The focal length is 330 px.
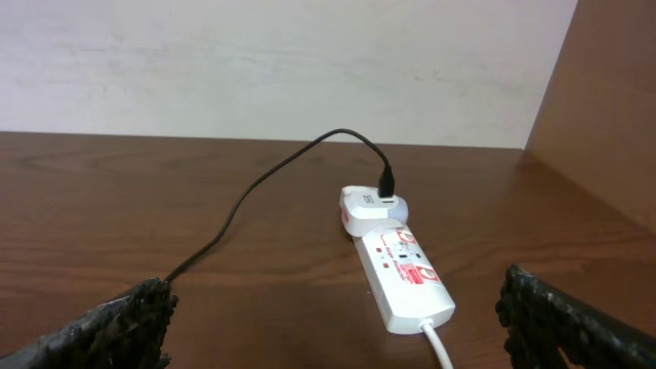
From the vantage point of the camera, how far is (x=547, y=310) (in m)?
0.073

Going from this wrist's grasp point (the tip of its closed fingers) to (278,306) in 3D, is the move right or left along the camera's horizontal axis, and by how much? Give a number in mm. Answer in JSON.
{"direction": "left", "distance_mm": 41}

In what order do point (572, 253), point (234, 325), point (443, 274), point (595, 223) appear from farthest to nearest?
1. point (595, 223)
2. point (572, 253)
3. point (443, 274)
4. point (234, 325)

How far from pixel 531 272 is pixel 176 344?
0.365 metres

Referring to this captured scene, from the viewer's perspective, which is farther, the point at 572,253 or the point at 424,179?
the point at 424,179

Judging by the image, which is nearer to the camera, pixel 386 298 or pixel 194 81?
pixel 386 298

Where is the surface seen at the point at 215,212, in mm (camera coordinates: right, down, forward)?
(-133, 36, 406)

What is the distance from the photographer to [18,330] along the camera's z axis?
0.254 meters

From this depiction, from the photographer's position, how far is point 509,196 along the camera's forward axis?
51.8 cm

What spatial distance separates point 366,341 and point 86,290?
0.812 ft

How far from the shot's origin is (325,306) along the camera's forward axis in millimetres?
301

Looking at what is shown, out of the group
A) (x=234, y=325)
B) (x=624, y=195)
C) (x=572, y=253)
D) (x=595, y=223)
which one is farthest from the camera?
(x=624, y=195)

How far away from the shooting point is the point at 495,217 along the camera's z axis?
0.460 metres

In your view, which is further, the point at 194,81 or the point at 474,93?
the point at 474,93

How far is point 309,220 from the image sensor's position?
0.412 metres

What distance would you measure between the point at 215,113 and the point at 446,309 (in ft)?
1.546

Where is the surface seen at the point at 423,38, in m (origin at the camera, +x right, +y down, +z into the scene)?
(0.170, -0.248, 0.569)

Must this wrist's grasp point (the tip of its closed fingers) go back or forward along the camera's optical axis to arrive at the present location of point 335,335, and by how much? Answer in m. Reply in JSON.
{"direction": "forward", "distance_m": 0.182}

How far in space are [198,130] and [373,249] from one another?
399 mm

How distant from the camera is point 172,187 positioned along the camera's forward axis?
17.59 inches

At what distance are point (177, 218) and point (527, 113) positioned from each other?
2.224ft

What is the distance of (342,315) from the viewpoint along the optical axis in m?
0.295

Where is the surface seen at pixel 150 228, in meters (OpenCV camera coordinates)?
(-0.195, 0.050, 0.370)

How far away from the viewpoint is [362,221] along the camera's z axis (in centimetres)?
34.4

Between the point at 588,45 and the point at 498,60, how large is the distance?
5.39 inches

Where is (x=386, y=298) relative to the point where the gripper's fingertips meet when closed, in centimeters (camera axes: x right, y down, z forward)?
(5.4, 6.5, 19.2)

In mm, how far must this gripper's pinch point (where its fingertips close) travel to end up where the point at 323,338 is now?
201
